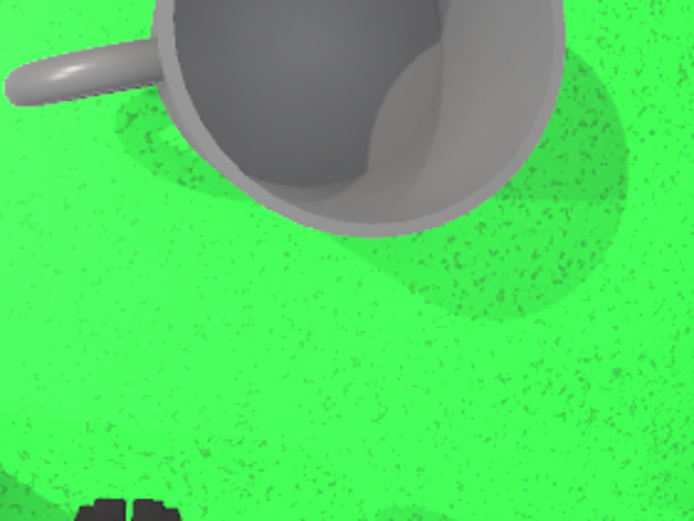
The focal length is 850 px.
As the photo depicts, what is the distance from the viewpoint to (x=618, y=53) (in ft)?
0.880

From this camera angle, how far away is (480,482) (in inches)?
11.24

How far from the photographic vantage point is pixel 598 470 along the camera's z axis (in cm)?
29.7

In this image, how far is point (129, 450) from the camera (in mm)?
253

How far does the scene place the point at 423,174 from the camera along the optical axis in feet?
0.709

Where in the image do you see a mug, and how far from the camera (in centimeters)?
(347, 30), 24.1 centimeters

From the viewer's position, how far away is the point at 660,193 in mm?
282
